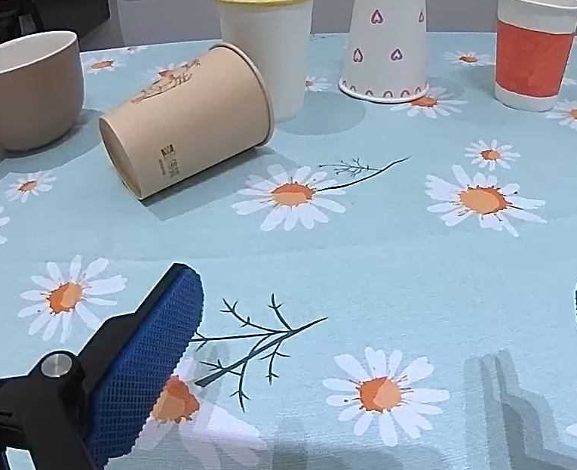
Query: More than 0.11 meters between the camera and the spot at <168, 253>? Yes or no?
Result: yes
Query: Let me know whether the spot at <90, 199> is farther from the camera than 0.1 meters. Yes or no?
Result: yes
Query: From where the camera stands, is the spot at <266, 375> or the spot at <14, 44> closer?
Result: spot at <266, 375>
